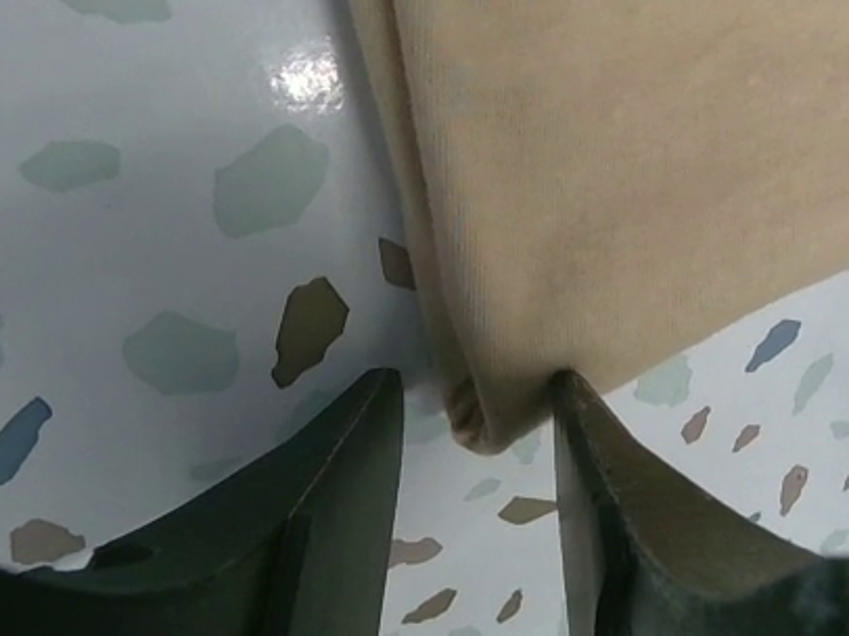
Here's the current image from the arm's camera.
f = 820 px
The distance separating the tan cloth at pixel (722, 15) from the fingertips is 7.8 cm.
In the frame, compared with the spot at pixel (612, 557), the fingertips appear higher.
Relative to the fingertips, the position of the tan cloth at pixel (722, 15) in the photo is higher.
